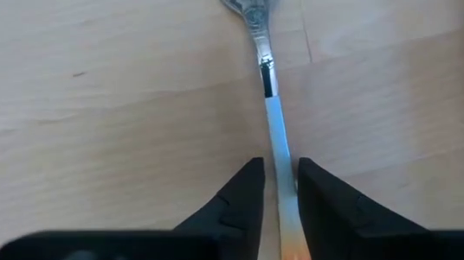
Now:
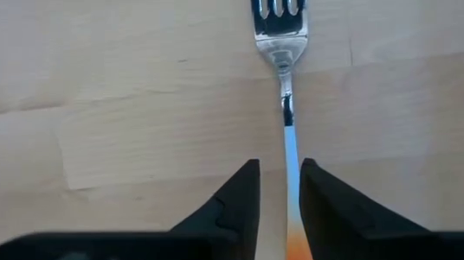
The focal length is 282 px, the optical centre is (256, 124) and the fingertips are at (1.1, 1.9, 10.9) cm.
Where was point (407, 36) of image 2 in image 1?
[371, 20]
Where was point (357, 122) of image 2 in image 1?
[325, 133]
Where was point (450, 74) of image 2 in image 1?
[424, 63]
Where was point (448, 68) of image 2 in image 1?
[422, 56]
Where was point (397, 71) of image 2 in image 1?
[365, 65]
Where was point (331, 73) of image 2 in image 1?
[288, 75]
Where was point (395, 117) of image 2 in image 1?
[368, 122]
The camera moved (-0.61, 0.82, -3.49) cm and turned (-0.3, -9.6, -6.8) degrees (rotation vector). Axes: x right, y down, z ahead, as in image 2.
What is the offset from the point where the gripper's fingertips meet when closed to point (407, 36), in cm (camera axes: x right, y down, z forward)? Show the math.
Match in image 1: (371, 20)
Lens distortion: small
With the camera's turn undone = (371, 20) rotated by (0.3, 9.6, 6.8) degrees = (444, 27)
Disparity in x = 444 − 407 = 37 px
Pixels from centre = 444 − 256 = 188 px
Depth = (focal length × move right − pixels from centre × move ahead) ÷ disparity = (282 × (-0.61) − 188 × (-3.49)) ÷ 37 = (-172.02 − (-656.12)) ÷ 37 = 484.1 ÷ 37 = 13.1 cm
Right of the camera = (x − centre x) × depth ÷ focal length = (407 − 256) × 13.1 ÷ 282 = 7.0 cm
Down from the camera = (y − centre y) × depth ÷ focal length = (36 − 124) × 13.1 ÷ 282 = -4.1 cm
Offset = (right, down, depth) − fingertips = (7.0, -4.1, 13.1) − (1.1, 1.9, 10.9) = (5.9, -6.0, 2.2) cm
Between the fingers? no
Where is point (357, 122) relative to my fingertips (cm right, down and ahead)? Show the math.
Match in image 1: (325, 133)
Lens distortion: small
With the camera's turn undone = (325, 133) rotated by (0.3, 9.6, 6.8) degrees = (376, 143)
Disparity in y = 143 − 122 = 21 px
Pixels from centre = 143 − 124 = 19 px
Depth = (focal length × move down − pixels from centre × move ahead) ÷ disparity = (282 × 0.82 − 19 × (-3.49)) ÷ 21 = (231.24 − (-66.31)) ÷ 21 = 297.55 ÷ 21 = 14.2 cm
Right of the camera = (x − centre x) × depth ÷ focal length = (357 − 256) × 14.2 ÷ 282 = 5.1 cm
Down from the camera = (y − centre y) × depth ÷ focal length = (122 − 124) × 14.2 ÷ 282 = -0.1 cm
Offset = (right, down, depth) − fingertips = (5.1, -0.1, 14.2) − (1.1, 1.9, 10.9) = (4.0, -2.0, 3.3) cm
Between the fingers? no
